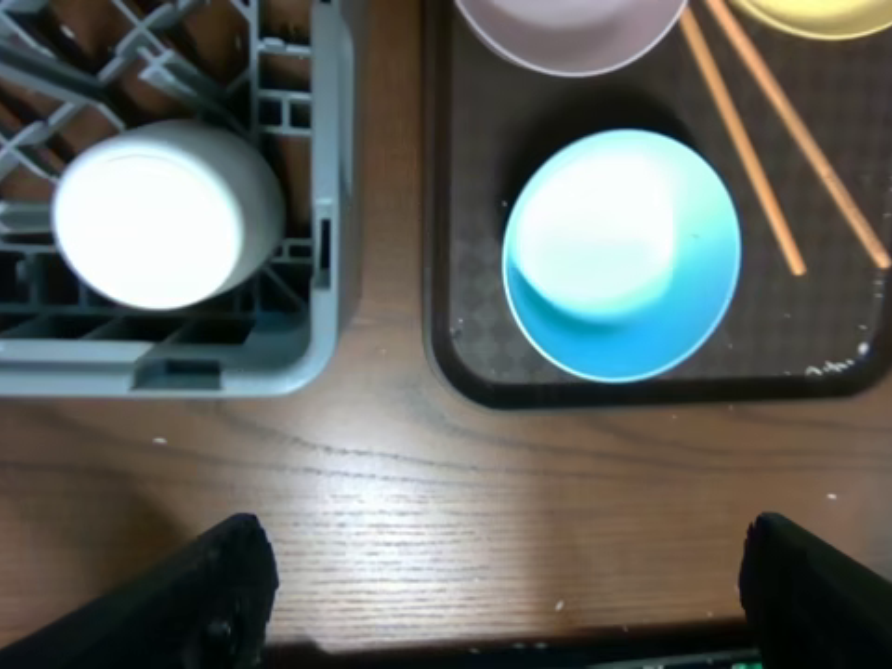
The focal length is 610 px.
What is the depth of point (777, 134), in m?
0.337
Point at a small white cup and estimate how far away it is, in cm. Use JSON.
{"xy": [151, 214], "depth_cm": 19.2}
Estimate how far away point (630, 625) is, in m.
0.390
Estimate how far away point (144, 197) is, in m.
0.190
